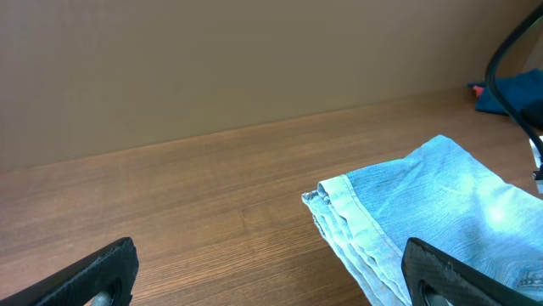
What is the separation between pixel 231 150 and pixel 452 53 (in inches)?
24.66

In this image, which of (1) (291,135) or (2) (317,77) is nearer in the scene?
(1) (291,135)

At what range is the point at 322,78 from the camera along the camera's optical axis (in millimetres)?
630

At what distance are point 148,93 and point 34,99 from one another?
7.37 inches

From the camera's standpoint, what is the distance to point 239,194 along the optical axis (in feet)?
1.38

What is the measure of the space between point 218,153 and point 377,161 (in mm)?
293

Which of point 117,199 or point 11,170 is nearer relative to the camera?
point 117,199

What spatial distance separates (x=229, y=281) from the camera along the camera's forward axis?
28.8 centimetres

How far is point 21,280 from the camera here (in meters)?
0.30

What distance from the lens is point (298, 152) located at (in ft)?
1.70

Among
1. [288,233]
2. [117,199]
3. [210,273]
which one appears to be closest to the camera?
[210,273]

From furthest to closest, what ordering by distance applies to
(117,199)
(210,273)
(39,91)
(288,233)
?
(39,91)
(117,199)
(288,233)
(210,273)

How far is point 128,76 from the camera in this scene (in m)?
0.51

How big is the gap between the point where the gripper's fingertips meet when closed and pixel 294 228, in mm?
263

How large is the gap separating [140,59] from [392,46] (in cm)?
54.8

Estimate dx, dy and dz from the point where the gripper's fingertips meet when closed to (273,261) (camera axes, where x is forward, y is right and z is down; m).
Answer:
(0.212, 0.001, 0.086)

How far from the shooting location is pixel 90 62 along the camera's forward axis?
475 millimetres

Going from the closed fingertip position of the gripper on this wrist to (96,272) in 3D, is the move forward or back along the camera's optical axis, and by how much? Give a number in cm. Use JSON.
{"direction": "back", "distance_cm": 2.1}

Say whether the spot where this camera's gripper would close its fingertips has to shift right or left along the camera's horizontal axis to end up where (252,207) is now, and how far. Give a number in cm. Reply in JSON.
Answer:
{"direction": "left", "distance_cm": 2.8}

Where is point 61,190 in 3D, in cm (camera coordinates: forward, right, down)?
(45.2, -35.1, 6.1)

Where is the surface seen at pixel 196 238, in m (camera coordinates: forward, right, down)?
(0.344, -0.096, 0.106)

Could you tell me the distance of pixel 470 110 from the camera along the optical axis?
0.65m

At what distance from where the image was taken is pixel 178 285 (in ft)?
0.94

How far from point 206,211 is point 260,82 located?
31.6cm

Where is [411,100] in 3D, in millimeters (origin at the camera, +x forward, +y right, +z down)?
(723, 364, -140)

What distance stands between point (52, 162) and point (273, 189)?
1.495ft

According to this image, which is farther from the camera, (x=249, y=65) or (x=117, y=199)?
(x=249, y=65)
